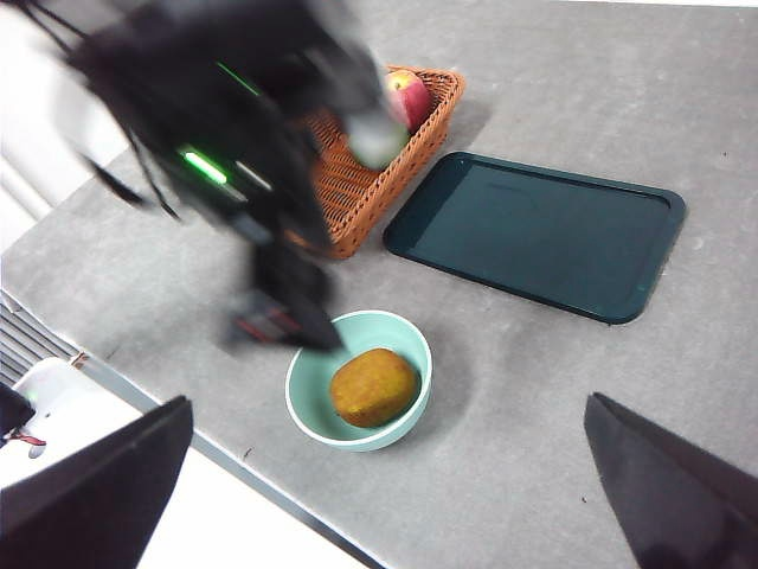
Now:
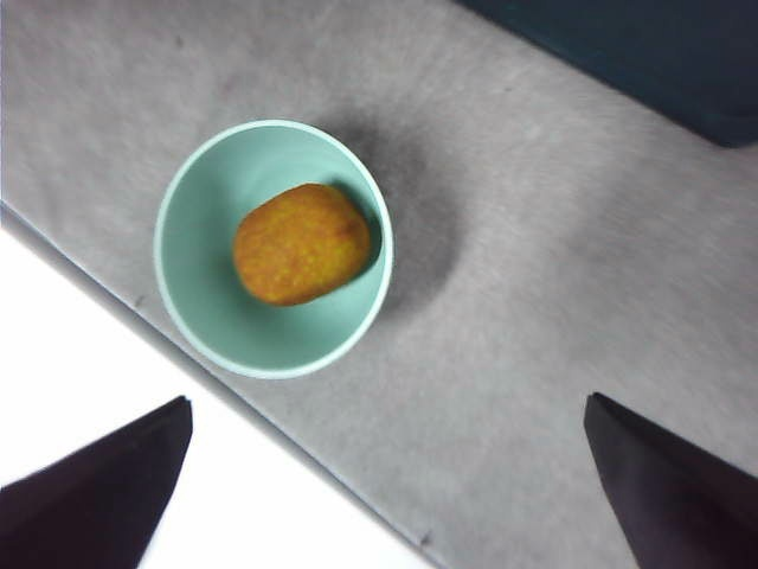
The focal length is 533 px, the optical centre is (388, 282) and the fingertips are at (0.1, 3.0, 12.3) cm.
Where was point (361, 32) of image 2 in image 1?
[404, 291]
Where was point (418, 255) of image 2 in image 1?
[445, 397]
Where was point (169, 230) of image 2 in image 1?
[295, 373]
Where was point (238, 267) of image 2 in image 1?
[333, 394]
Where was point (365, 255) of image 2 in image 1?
[412, 390]
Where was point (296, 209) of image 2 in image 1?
[373, 356]
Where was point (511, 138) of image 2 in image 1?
[493, 331]
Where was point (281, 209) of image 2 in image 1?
[364, 357]
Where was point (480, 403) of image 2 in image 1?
[498, 489]
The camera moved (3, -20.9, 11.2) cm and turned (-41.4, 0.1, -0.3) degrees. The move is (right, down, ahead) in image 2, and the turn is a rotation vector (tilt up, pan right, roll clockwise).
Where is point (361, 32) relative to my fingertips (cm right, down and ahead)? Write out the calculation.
In image 1: (404, 291)
Lens distortion: small
Without the rotation = (404, 291) rotated by (41.4, -0.1, 0.3) degrees = (409, -172)
Parallax in y = -172 − 32 = -204 px
Pixels from centre = -172 − 282 = -454 px
Depth = (focal length × move down − pixels from centre × move ahead) / parallax = (533 × (-20.9) − (-454) × 11.2) / (-204) = (-11139.7 − (-5084.8)) / (-204) = -6054.9 / (-204) = 29.7 cm
Right of the camera = (x − centre x) × depth / focal length = (361 − 388) × 29.7 / 533 = -1.5 cm
Down from the camera = (y − centre y) × depth / focal length = (32 − 282) × 29.7 / 533 = -13.9 cm
Offset = (right, down, depth) − fingertips = (-1.5, -13.9, 29.7) − (0.1, 3.0, 12.3) = (-1.6, -16.9, 17.4) cm
Between the fingers? no
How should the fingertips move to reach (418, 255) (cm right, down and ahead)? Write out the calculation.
In image 1: (445, 397)
Lens distortion: small
Without the rotation = (445, 397) rotated by (41.4, -0.1, 0.3) degrees = (451, -16)
Parallax in y = -16 − 255 = -271 px
Pixels from centre = -16 − 282 = -298 px
Depth = (focal length × move down − pixels from centre × move ahead) / parallax = (533 × (-20.9) − (-298) × 11.2) / (-271) = (-11139.7 − (-3337.6)) / (-271) = -7802.1 / (-271) = 28.8 cm
Right of the camera = (x − centre x) × depth / focal length = (418 − 388) × 28.8 / 533 = 1.6 cm
Down from the camera = (y − centre y) × depth / focal length = (255 − 282) × 28.8 / 533 = -1.5 cm
Offset = (right, down, depth) − fingertips = (1.6, -1.5, 28.8) − (0.1, 3.0, 12.3) = (1.5, -4.5, 16.5) cm
Between the fingers? no
